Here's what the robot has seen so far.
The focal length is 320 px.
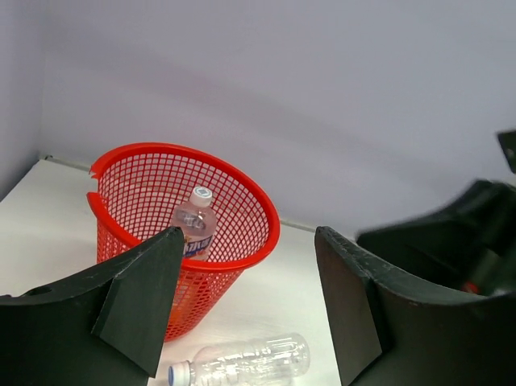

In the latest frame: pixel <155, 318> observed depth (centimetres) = 11.1
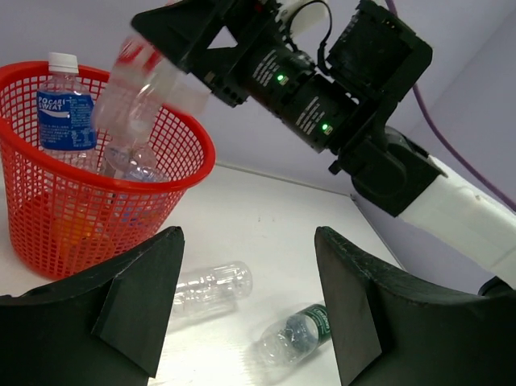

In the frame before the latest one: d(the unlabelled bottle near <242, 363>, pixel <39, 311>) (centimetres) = 48.8
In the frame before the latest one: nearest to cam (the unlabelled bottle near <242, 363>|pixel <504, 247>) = pixel <504, 247>
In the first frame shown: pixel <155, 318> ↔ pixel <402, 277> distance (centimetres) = 8.2
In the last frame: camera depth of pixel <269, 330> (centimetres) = 49.8
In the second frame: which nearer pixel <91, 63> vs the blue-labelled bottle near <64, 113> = blue-labelled bottle near <64, 113>
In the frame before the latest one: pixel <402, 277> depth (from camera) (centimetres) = 8.5
